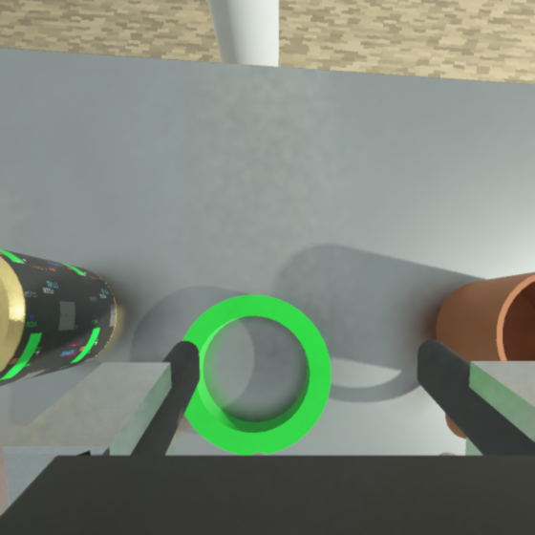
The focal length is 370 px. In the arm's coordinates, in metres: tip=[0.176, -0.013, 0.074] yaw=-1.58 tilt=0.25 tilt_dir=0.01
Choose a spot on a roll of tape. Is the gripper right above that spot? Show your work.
Roll of tape: pixel (283, 424)
Where the gripper would land: (294, 343)
Gap right in the image ≈ -0.010 m
Gap up in the image ≈ -0.050 m
Image right, in the arm's axes = (cos(yaw), sin(yaw)) = (cos(-1.58), sin(-1.58)) = (-0.009, -1.000)
Image up, in the arm's axes = (-sin(yaw), cos(yaw)) = (1.000, -0.009)
Move = gap right * image right + gap up * image up = -0.010 * (-0.009, -1.000) + (-0.050) * (1.000, -0.009) = (-0.050, 0.010) m
Target = tip + move = (0.176, -0.013) + (-0.050, 0.010) = (0.126, -0.003) m
Length of the move = sqrt((-0.050)^2 + 0.010^2) = 0.051 m
Lined up (within 0.02 m)? 0.051 >= 0.02, so no
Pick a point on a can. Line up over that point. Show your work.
Can: pixel (50, 316)
Where the gripper would land: (294, 343)
Gap right in the image ≈ -0.131 m
Gap up in the image ≈ 0.021 m
Image right, in the arm's axes = (cos(yaw), sin(yaw)) = (cos(-1.58), sin(-1.58)) = (-0.009, -1.000)
Image up, in the arm's axes = (-sin(yaw), cos(yaw)) = (1.000, -0.009)
Move = gap right * image right + gap up * image up = -0.131 * (-0.009, -1.000) + 0.021 * (1.000, -0.009) = (0.022, 0.131) m
Target = tip + move = (0.176, -0.013) + (0.022, 0.131) = (0.198, 0.118) m
Length of the move = sqrt(0.022^2 + 0.131^2) = 0.133 m
Lined up already (within 0.02 m)? 0.133 >= 0.02, so no
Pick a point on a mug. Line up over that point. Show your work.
Mug: pixel (482, 322)
Where the gripper would land: (294, 343)
Gap right in the image ≈ 0.104 m
Gap up in the image ≈ 0.016 m
Image right, in the arm's axes = (cos(yaw), sin(yaw)) = (cos(-1.58), sin(-1.58)) = (-0.009, -1.000)
Image up, in the arm's axes = (-sin(yaw), cos(yaw)) = (1.000, -0.009)
Move = gap right * image right + gap up * image up = 0.104 * (-0.009, -1.000) + 0.016 * (1.000, -0.009) = (0.015, -0.104) m
Target = tip + move = (0.176, -0.013) + (0.015, -0.104) = (0.191, -0.117) m
Length of the move = sqrt(0.015^2 + (-0.104)^2) = 0.105 m
Lined up already (within 0.02 m)? 0.105 >= 0.02, so no
